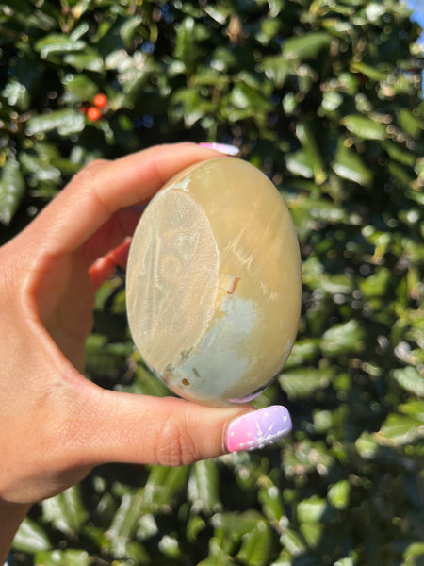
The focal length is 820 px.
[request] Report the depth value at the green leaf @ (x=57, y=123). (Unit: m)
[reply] 0.592
